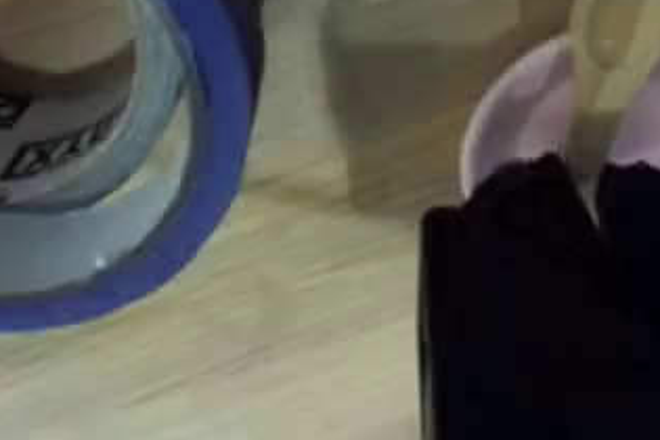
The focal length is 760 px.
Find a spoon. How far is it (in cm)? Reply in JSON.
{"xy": [627, 7], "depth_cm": 18.0}
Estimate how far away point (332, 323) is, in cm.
24.6
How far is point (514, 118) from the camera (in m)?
0.206
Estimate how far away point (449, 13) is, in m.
0.197
